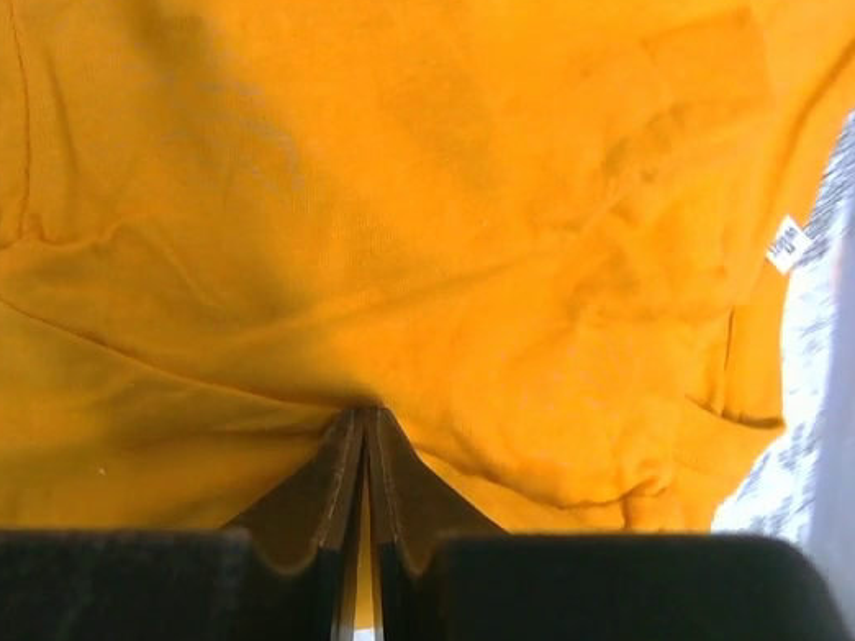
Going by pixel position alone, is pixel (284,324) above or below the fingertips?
above
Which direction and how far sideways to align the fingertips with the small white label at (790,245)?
13.6cm right
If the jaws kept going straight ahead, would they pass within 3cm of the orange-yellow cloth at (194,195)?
no
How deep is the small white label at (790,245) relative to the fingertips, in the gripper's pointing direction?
about 7.5cm
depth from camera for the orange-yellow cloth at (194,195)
about 12.6cm
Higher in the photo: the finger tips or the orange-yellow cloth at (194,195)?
the orange-yellow cloth at (194,195)
